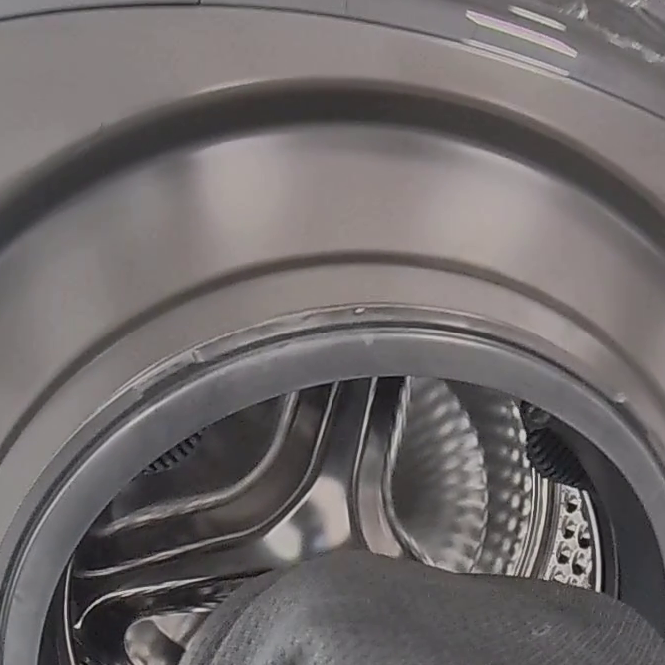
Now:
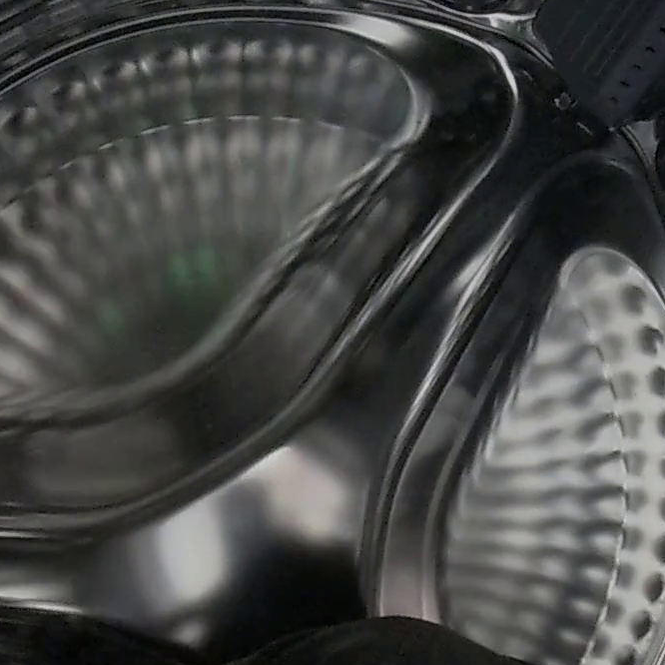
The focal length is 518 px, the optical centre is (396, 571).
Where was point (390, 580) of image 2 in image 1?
[366, 527]
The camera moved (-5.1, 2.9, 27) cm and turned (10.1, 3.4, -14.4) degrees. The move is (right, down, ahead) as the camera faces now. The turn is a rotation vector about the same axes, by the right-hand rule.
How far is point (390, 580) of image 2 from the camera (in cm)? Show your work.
In image 1: (366, 527)
Lens distortion: small
Without the rotation = (366, 527) rotated by (-10.1, -3.4, 14.4) degrees = (336, 608)
Parallax in x = 336 − 390 = -54 px
Pixels from centre = 336 − 396 = -60 px
Depth = (focal length × move right − pixels from centre × move ahead) / parallax = (518 × (-5.1) − (-60) × 27) / (-54) = (-2641.8 − (-1620)) / (-54) = -1021.8 / (-54) = 18.9 cm
